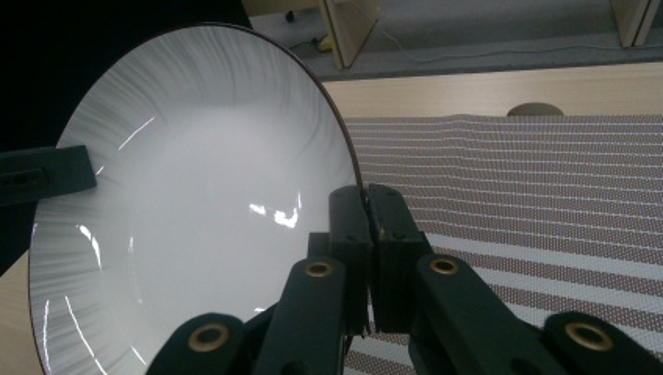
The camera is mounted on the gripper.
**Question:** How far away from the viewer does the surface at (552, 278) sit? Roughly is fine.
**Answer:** 0.23 meters.

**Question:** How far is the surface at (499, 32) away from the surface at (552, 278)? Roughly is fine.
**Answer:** Around 1.69 meters.

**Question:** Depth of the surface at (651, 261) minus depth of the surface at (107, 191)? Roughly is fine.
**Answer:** The surface at (651, 261) is 0.04 meters farther back.

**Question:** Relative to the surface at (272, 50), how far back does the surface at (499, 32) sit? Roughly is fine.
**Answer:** Roughly 1.43 meters farther from the camera.

